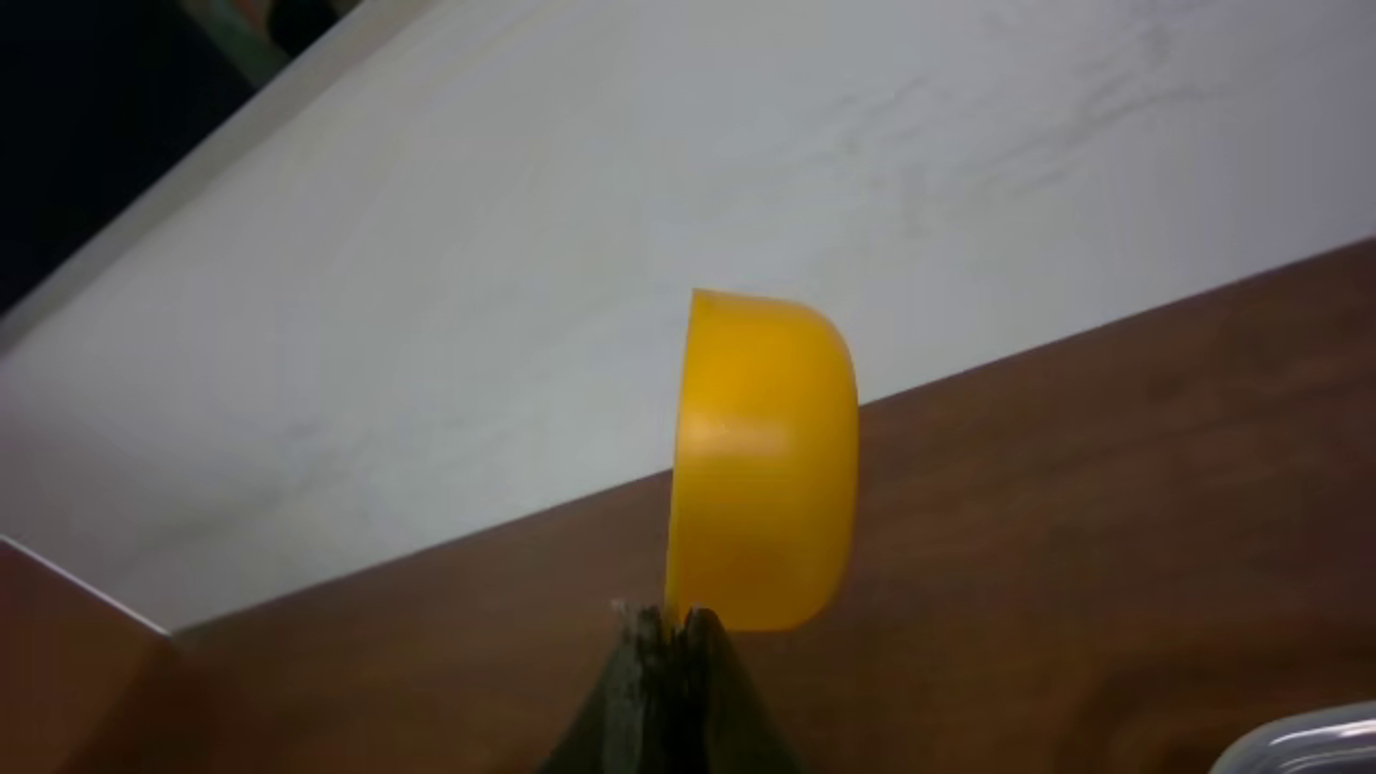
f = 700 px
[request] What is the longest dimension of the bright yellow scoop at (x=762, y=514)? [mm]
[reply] Estimated 54 millimeters.
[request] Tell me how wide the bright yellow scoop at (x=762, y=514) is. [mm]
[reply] Somewhere near 30 millimeters.
